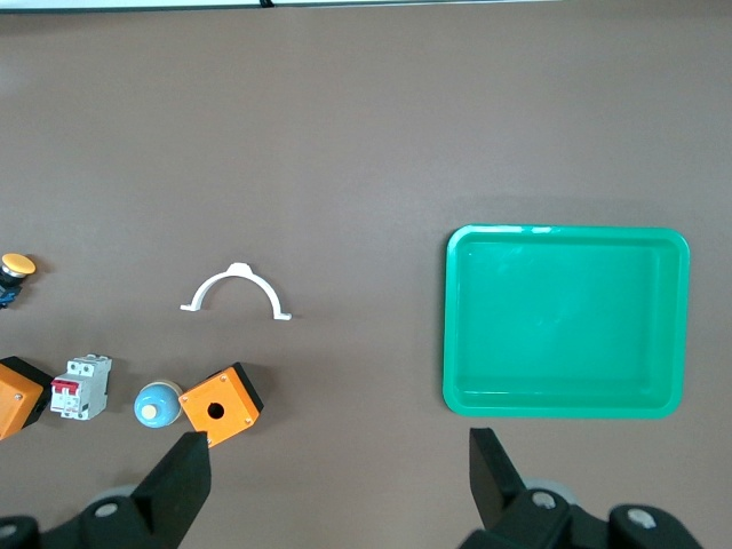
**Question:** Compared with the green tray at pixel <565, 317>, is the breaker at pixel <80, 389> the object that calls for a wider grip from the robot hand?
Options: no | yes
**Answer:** no

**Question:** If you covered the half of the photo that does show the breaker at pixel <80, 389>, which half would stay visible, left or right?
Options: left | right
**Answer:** right

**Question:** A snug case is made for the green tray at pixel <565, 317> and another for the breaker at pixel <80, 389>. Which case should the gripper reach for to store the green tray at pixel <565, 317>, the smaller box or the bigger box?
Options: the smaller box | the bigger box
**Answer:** the bigger box

